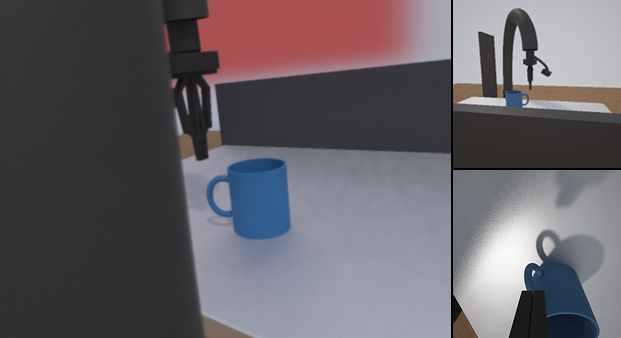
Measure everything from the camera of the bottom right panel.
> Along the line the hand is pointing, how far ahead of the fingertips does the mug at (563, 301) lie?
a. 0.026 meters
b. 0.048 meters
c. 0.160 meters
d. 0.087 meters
a
